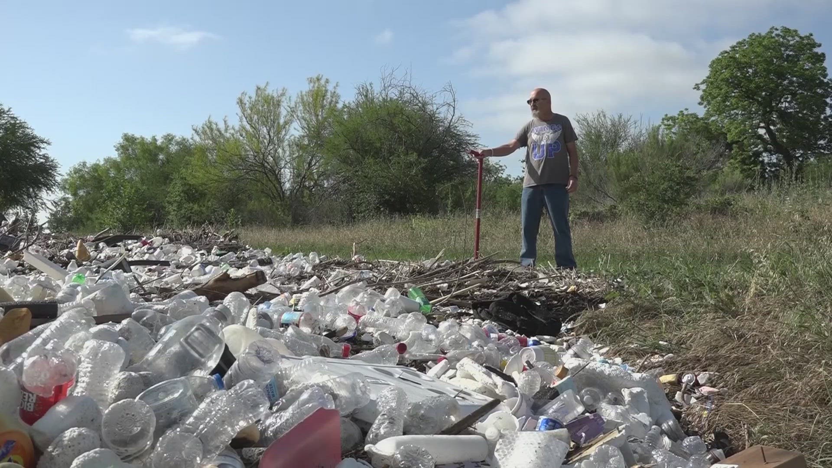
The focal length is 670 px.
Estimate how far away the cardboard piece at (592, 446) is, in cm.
213.7
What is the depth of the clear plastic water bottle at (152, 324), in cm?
289.6
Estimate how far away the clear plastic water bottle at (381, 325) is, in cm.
371.1
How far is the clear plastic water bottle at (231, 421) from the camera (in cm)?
180.3
